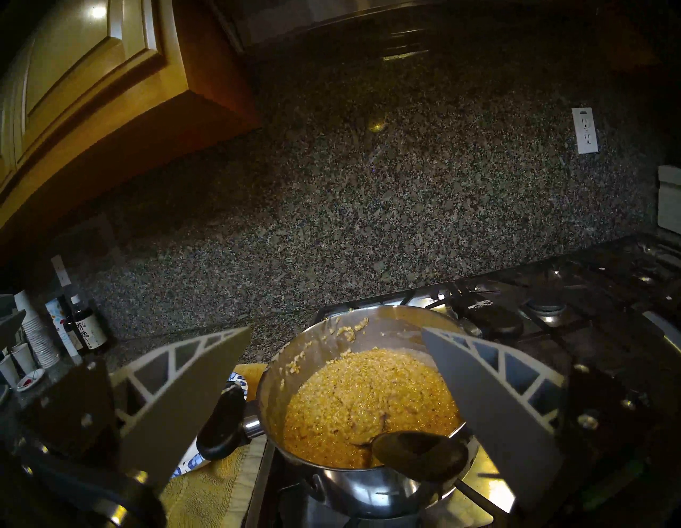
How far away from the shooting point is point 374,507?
0.151 metres

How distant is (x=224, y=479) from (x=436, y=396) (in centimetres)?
26.4

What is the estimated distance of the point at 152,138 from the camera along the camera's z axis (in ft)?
1.330

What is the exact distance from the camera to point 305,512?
0.211 meters

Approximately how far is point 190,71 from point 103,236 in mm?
644

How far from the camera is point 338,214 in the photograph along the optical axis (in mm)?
601

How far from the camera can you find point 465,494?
17.6 cm

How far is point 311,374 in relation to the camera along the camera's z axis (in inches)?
12.17

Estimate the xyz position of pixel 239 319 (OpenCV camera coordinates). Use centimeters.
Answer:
(-26.9, 16.1, 70.9)

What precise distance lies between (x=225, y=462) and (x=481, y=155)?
715 mm

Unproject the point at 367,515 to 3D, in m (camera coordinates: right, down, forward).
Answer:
(0.023, 0.186, 0.159)

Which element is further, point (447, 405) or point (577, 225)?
point (577, 225)

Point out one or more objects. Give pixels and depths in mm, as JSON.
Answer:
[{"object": "steel pot", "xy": [331, 475], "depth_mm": 141}]

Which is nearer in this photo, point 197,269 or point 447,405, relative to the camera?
point 447,405

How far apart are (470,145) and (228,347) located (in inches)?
24.50

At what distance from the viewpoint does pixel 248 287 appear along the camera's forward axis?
676 millimetres

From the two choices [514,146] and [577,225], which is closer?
[514,146]

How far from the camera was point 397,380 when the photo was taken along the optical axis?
0.884 feet
